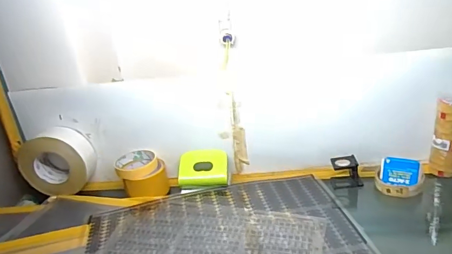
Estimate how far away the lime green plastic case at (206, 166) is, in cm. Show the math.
Opposite edges: (178, 168), (228, 168)
Actual size ≈ 9.9 cm
Size in the image = 228 - 178 = 50 px
Focal length ≈ 390 px
Distance from the camera = focal length * actual size / size in the image = 390 * 9.9 / 50 = 77.2 cm
